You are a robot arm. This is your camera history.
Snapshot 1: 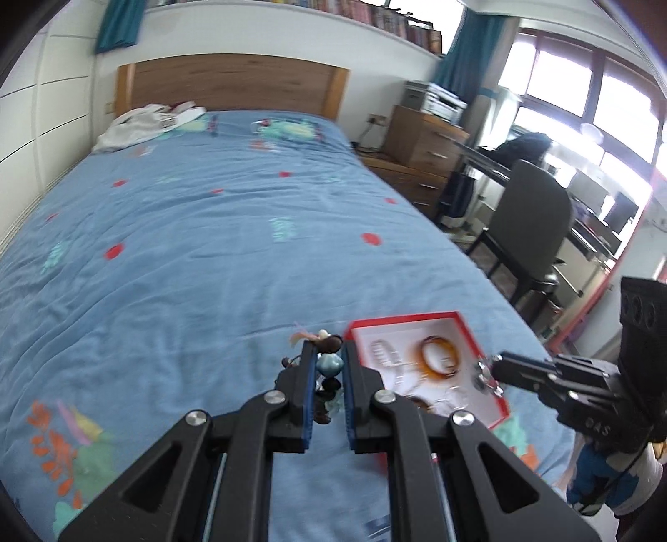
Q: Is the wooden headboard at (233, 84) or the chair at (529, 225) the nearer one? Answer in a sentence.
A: The closer one is the chair.
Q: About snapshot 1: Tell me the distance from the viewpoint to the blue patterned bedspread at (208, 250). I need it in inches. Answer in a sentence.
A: That's 16.2 inches.
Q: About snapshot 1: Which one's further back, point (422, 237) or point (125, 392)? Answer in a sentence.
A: Point (422, 237) lies farther out.
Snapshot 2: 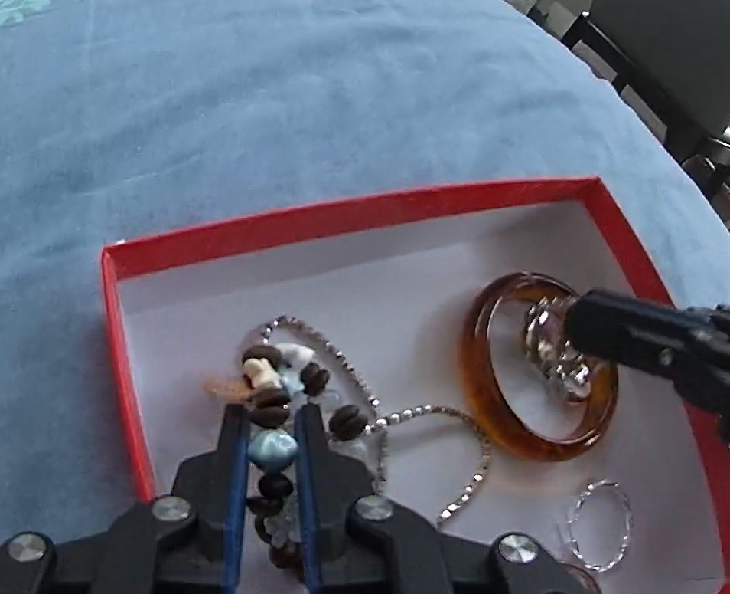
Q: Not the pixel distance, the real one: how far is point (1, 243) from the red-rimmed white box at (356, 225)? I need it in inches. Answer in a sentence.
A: That's roughly 5.0 inches.
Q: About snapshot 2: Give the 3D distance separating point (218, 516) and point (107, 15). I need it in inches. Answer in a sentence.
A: That's roughly 11.3 inches.
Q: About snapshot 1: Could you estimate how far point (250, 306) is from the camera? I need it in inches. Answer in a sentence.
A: It's about 13.8 inches away.
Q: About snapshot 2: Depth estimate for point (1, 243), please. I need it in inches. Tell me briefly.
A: Estimated at 5.0 inches.
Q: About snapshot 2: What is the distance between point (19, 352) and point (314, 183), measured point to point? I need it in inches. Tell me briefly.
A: Roughly 5.1 inches.
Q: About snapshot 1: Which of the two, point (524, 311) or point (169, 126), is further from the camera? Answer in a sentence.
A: I'd go with point (524, 311).
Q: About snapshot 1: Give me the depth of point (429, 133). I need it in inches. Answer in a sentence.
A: I'd estimate 57.6 inches.
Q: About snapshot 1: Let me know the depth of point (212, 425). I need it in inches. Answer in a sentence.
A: It's 2.6 inches away.
